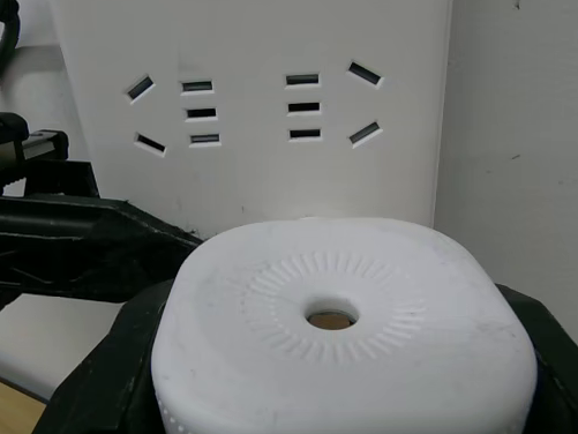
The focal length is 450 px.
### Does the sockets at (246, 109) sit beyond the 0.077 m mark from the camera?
yes

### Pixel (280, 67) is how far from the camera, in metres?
0.093 m

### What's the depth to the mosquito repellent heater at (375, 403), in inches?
2.2 in

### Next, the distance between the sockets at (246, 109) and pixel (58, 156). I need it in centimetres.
9.7 cm

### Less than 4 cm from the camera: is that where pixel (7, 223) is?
no

